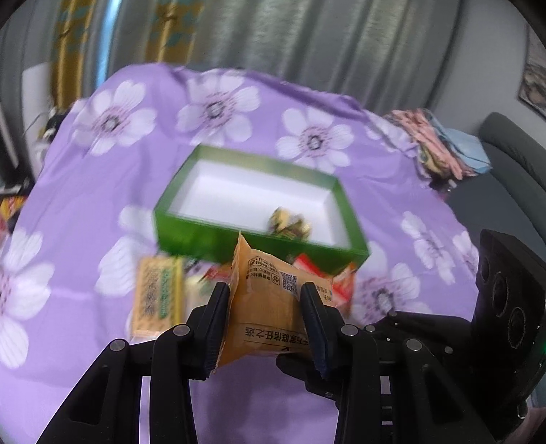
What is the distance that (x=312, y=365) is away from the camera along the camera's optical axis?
0.329 ft

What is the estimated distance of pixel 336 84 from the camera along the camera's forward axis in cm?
96.0

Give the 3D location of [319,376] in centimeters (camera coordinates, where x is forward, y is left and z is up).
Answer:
(9.5, -2.5, -8.1)

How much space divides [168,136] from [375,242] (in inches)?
22.05

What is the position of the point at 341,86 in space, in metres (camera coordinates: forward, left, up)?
(0.988, -0.365, 0.719)

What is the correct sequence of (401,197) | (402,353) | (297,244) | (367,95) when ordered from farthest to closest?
(367,95), (401,197), (297,244), (402,353)

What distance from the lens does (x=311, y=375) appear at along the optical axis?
0.319 feet

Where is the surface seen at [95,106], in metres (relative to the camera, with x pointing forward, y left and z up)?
(0.388, 0.465, 0.315)

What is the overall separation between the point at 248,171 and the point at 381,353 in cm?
37.6

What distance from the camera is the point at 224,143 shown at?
56.8cm

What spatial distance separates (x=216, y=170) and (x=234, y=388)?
0.35 meters

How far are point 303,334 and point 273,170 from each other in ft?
1.09

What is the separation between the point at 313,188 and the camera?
1.399ft

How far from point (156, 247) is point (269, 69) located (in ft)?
3.09

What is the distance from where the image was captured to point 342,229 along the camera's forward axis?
353 millimetres

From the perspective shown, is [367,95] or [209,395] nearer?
[209,395]

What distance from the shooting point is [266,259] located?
0.12 meters

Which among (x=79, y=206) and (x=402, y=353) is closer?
(x=402, y=353)

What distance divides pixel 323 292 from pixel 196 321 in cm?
8.0

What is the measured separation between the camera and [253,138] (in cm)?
58.0

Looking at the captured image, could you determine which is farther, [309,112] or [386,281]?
[309,112]

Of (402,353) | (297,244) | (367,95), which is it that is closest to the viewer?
(402,353)

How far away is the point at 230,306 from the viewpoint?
0.10m
